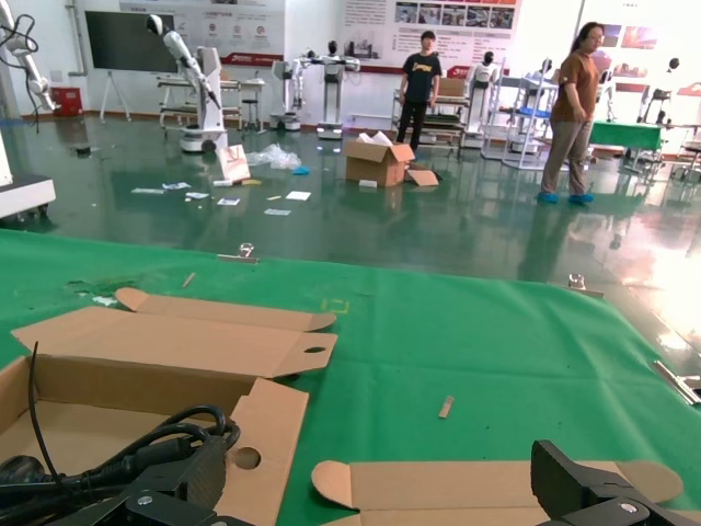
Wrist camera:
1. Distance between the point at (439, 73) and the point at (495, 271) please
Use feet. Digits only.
10.2
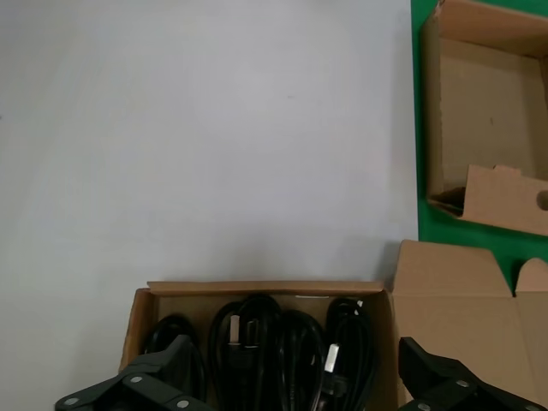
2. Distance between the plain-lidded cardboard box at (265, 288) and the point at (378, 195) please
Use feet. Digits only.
0.5
